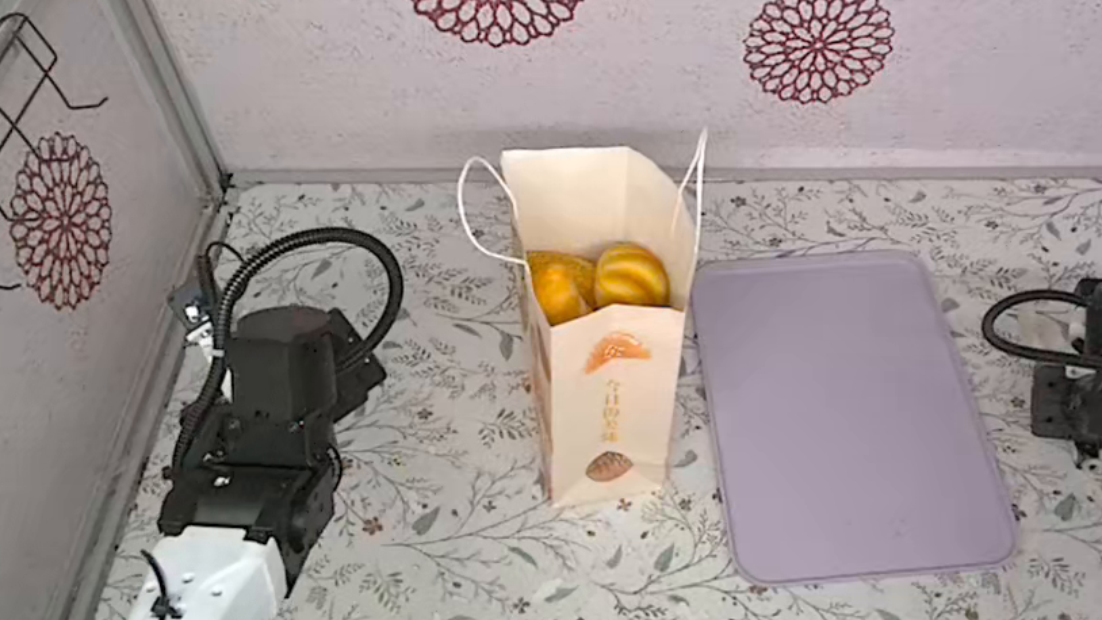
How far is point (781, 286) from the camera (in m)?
1.159
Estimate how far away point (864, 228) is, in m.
1.190
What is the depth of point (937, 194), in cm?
122.2
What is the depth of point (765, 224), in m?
1.195
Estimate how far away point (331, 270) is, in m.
1.152
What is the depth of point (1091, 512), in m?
0.961
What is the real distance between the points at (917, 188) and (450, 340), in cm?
59.1
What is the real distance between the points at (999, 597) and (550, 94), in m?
0.721
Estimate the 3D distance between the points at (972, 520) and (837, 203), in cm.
42.2
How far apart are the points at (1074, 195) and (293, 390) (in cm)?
96.4
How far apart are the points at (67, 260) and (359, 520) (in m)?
0.384
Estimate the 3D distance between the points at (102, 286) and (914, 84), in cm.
91.9
